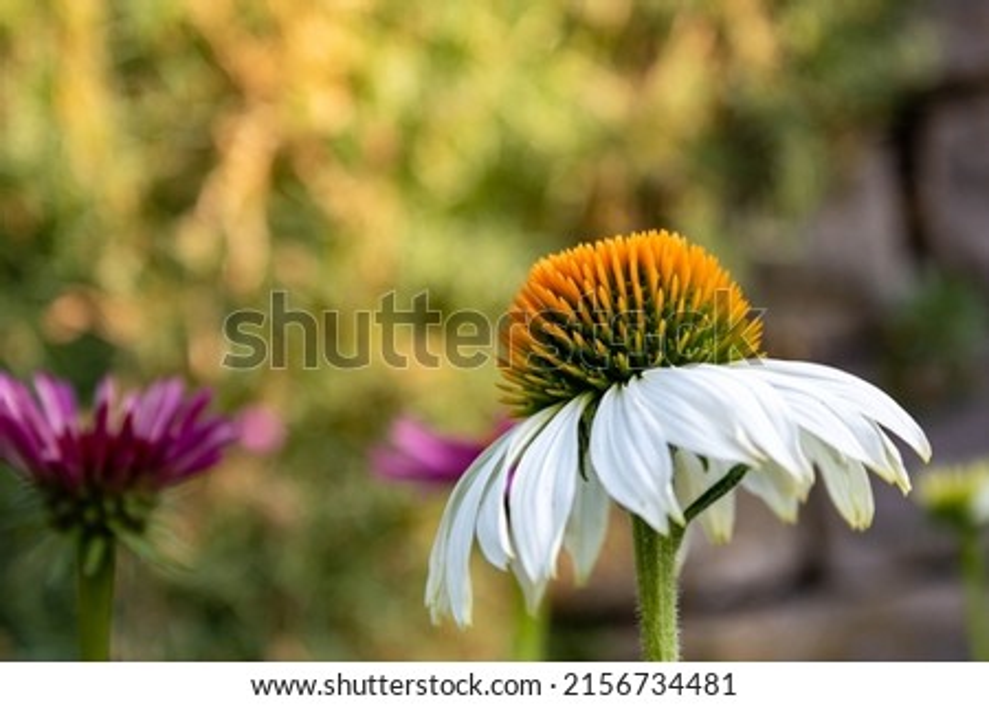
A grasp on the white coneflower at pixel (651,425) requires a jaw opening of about 6 cm.
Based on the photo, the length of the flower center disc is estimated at 4 cm.
